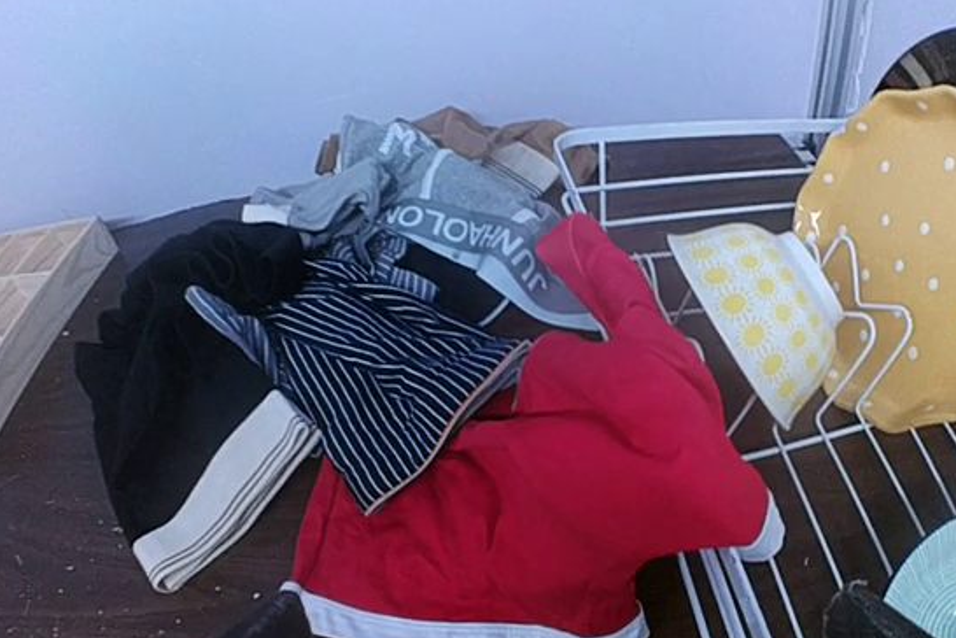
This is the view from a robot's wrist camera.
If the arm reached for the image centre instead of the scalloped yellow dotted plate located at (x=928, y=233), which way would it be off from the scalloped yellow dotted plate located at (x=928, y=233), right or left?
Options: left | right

left

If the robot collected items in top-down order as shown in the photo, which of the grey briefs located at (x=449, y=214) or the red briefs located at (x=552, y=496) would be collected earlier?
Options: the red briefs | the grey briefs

the grey briefs

